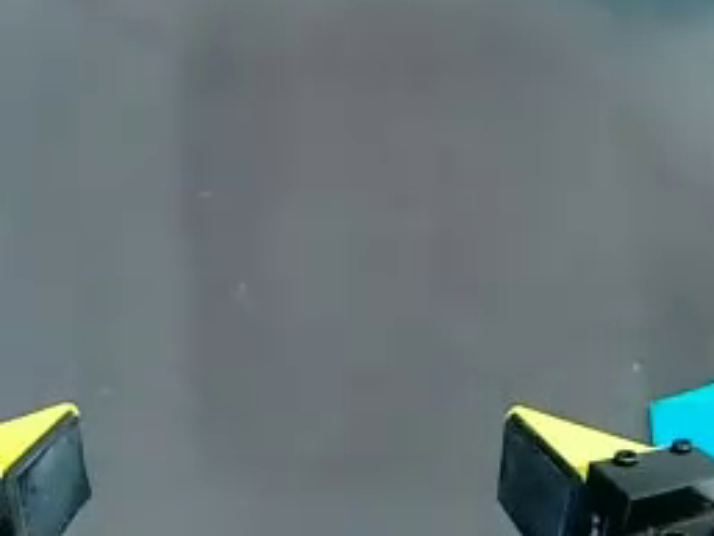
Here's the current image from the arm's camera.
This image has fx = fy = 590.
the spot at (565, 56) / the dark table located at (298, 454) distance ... 391 mm
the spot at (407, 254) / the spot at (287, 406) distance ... 135 mm
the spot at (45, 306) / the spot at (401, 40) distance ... 347 mm
